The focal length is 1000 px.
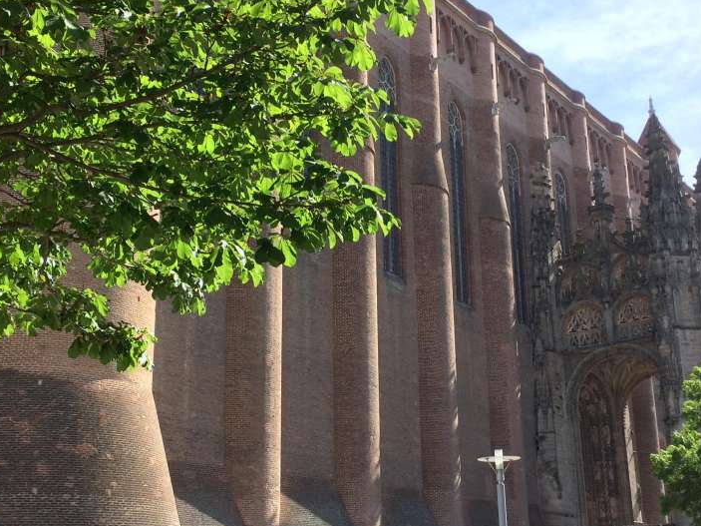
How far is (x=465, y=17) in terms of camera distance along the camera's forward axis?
37.3 metres

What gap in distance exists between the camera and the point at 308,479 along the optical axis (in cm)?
2486

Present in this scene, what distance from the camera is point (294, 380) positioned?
83.4ft

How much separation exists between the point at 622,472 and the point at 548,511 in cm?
567

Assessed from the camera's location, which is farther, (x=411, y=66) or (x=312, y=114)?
(x=411, y=66)

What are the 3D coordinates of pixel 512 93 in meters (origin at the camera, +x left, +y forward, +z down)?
(-6.52, 40.18, -6.83)

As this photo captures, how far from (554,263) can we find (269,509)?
19227mm

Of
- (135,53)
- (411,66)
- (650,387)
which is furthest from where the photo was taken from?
(650,387)

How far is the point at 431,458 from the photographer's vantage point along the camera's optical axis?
29.4 metres

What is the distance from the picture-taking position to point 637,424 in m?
40.8

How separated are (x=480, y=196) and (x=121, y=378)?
65.5 ft

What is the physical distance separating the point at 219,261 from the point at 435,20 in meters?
29.3

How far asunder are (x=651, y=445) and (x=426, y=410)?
14921 mm

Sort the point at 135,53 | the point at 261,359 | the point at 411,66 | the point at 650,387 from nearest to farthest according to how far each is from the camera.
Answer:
the point at 135,53
the point at 261,359
the point at 411,66
the point at 650,387

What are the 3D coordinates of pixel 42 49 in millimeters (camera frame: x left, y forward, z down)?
(2457, 8097, -1703)

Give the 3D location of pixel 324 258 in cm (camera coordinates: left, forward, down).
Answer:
(71, 2753, -14)

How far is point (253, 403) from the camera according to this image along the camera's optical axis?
2276 centimetres

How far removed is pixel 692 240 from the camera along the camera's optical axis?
3343 centimetres

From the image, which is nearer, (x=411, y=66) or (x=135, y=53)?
(x=135, y=53)

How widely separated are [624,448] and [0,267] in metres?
33.2

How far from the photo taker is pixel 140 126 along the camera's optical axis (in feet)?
26.2

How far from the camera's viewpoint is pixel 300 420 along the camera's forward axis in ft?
82.8

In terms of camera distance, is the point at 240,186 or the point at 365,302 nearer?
the point at 240,186
